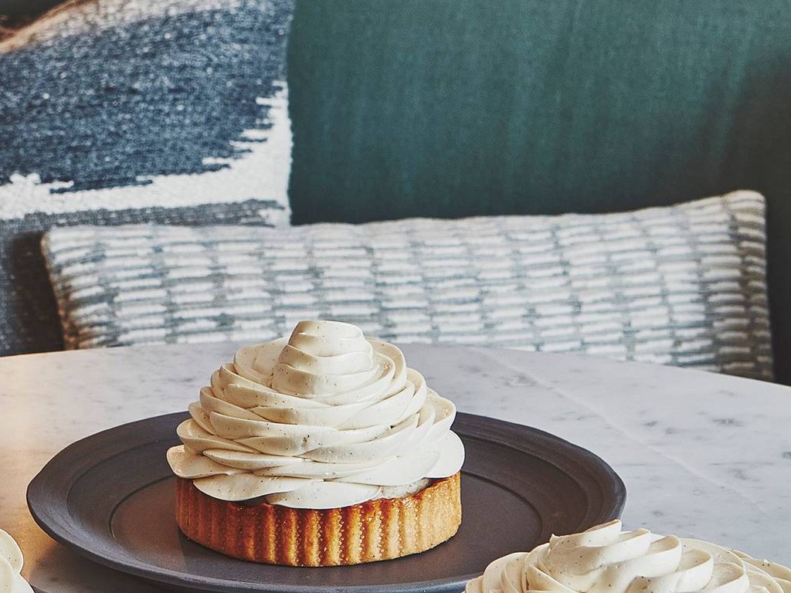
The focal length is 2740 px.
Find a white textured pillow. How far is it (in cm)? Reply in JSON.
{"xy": [441, 282], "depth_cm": 204.4}
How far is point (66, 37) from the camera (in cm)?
214.5
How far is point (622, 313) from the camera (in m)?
2.060
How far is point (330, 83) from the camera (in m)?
2.336
